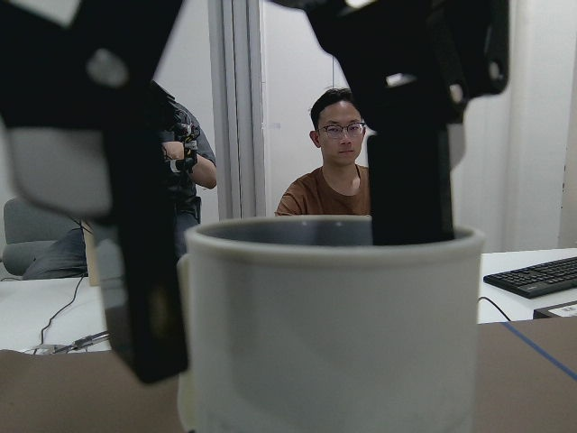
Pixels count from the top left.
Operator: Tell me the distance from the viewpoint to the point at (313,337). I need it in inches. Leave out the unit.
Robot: 3.8
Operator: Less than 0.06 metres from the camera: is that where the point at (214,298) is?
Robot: no
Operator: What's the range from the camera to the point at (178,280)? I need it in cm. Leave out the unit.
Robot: 14.4
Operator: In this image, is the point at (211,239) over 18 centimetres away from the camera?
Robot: no
